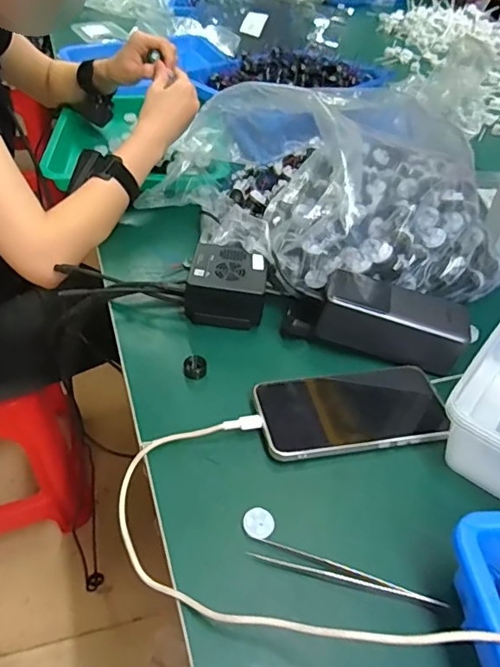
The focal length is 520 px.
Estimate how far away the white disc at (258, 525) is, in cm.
36.8
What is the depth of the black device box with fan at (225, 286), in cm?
53.4
